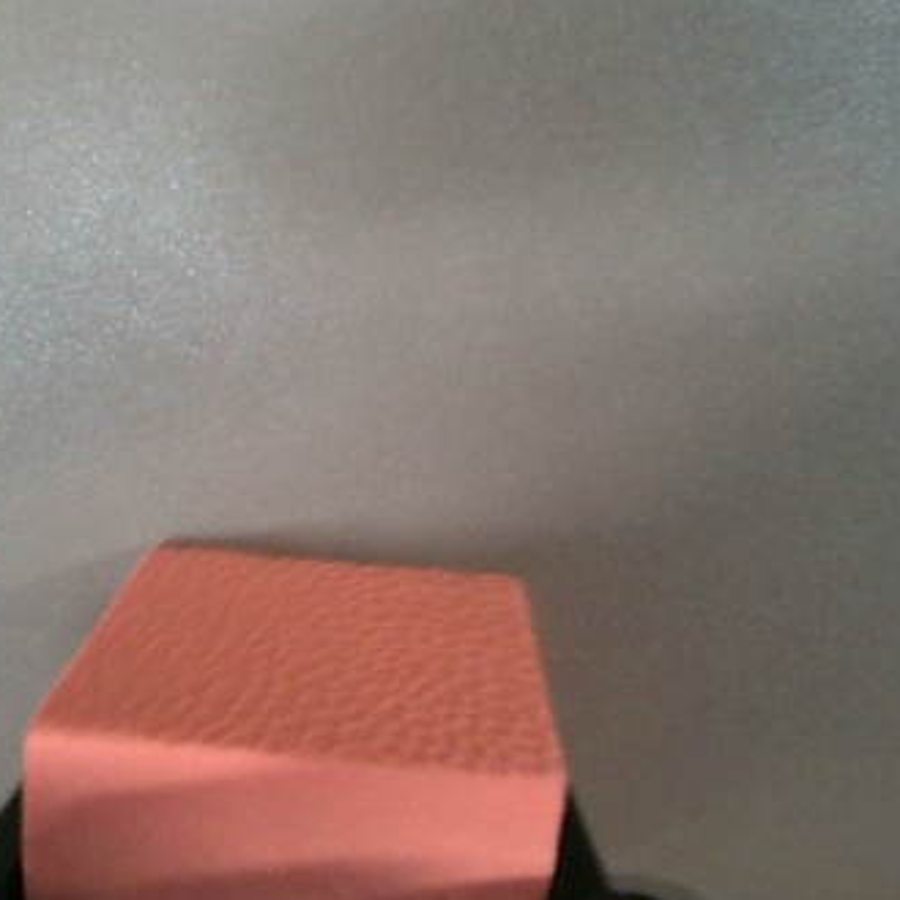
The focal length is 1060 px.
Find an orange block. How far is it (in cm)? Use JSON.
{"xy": [296, 778], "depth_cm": 11.8}
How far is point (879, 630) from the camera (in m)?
0.170
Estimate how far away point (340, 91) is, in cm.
15.5
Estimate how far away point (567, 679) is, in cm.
17.5
